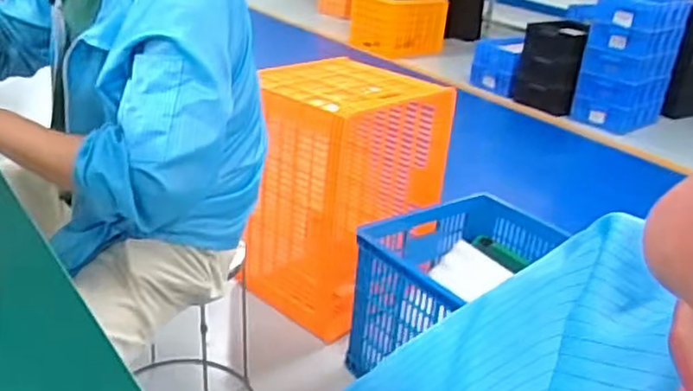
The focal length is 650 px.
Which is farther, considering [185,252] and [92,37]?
[185,252]

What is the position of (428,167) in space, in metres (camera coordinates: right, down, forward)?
(0.231, -0.079, 1.842)

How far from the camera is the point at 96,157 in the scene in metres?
0.796

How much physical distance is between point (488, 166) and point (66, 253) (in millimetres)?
2118

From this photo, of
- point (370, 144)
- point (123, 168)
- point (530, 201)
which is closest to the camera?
point (123, 168)

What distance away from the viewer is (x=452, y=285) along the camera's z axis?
1591 mm

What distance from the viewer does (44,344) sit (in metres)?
0.558

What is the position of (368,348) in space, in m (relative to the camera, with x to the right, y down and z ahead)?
(0.051, 0.350, 1.496)

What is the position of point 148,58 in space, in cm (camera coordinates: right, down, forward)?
(-24.8, -17.2, 81.6)

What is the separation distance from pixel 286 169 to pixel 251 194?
540 millimetres

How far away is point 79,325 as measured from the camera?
0.589 meters

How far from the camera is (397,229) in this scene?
153.0 centimetres

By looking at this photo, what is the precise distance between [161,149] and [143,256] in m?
0.246

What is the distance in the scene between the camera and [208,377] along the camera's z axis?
1.533 meters

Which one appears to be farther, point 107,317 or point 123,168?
point 107,317

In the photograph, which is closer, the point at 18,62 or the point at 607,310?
the point at 607,310

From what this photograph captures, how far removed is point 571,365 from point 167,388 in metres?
1.424

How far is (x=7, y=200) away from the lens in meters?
0.775

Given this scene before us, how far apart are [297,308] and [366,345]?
0.304 metres

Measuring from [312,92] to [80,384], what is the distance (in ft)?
3.736

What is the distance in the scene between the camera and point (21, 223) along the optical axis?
727 millimetres

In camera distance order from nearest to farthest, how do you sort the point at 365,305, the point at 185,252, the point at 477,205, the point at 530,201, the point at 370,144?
the point at 185,252 < the point at 365,305 < the point at 477,205 < the point at 370,144 < the point at 530,201

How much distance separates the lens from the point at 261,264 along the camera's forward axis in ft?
6.089
